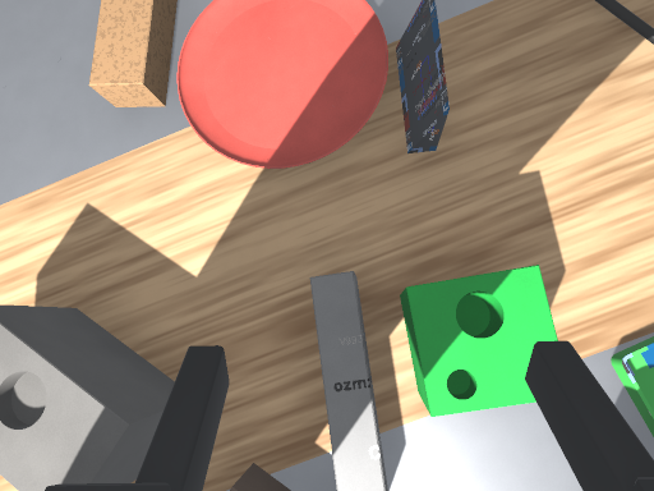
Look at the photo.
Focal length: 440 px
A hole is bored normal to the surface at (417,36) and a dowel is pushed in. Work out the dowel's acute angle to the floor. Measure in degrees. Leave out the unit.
18
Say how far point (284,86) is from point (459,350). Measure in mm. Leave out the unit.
210
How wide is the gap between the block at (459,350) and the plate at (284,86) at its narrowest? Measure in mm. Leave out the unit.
100
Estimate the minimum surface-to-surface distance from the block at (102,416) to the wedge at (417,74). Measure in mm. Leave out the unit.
207
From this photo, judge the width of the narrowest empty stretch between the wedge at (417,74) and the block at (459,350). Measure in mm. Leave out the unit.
88
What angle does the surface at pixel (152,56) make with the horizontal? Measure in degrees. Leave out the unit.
89
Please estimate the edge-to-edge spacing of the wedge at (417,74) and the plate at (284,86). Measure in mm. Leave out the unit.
9
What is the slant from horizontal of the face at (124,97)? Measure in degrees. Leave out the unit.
90
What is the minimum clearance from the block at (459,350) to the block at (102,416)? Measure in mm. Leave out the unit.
138
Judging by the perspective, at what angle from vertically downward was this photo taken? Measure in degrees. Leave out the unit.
12
